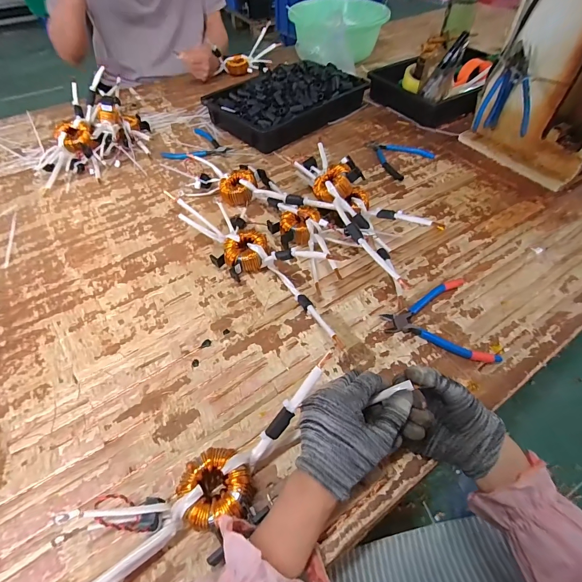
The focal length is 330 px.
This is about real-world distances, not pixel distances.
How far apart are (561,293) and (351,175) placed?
1.204ft

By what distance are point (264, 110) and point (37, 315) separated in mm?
604

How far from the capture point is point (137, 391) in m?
0.410

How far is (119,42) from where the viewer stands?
1020 mm

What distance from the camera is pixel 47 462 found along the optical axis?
35.9 centimetres

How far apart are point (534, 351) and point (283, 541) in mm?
383

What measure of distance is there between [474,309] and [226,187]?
46.9 cm

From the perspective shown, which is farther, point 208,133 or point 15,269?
point 208,133

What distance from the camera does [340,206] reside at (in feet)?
1.771

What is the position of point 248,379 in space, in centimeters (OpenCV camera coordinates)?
(-5.5, 11.3, 41.9)

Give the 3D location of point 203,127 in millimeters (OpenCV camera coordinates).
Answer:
(-220, -411, 824)

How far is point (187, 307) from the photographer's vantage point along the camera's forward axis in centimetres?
49.0

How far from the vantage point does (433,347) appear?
44.0 centimetres

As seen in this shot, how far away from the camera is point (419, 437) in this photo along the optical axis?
31.2 centimetres

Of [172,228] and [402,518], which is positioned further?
[402,518]

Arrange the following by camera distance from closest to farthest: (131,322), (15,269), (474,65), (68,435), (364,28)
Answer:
1. (68,435)
2. (131,322)
3. (15,269)
4. (474,65)
5. (364,28)

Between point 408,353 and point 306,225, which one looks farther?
point 306,225

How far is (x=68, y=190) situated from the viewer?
0.666m

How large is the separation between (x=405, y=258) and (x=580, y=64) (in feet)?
1.537

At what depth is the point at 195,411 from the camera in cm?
39.5

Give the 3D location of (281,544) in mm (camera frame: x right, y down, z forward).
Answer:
(-8, 211, 273)

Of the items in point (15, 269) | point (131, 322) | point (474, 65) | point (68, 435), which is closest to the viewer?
point (68, 435)

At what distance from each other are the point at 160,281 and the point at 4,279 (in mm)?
247
